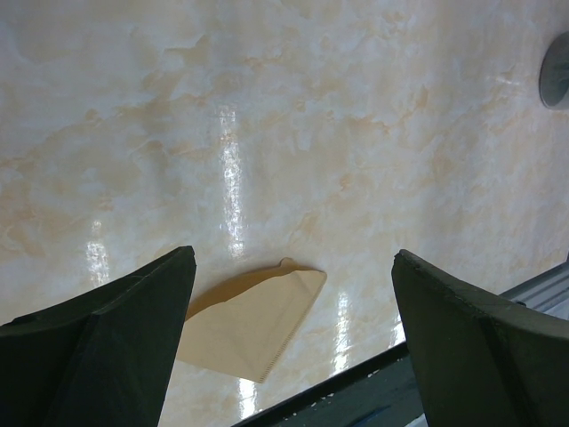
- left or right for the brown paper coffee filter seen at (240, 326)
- left
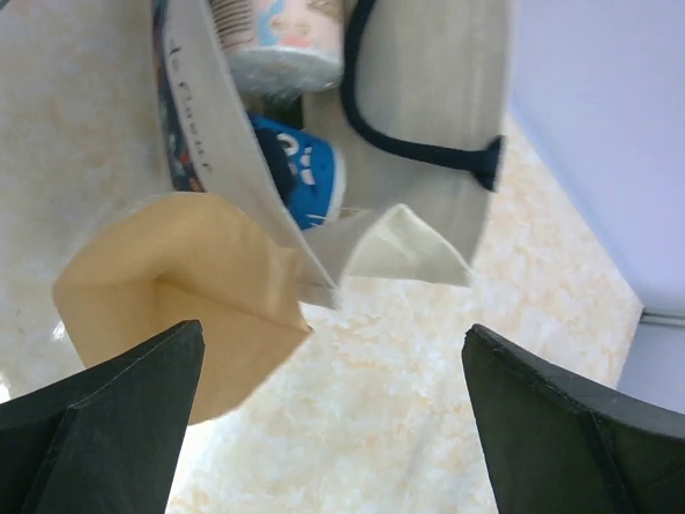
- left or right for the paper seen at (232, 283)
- left
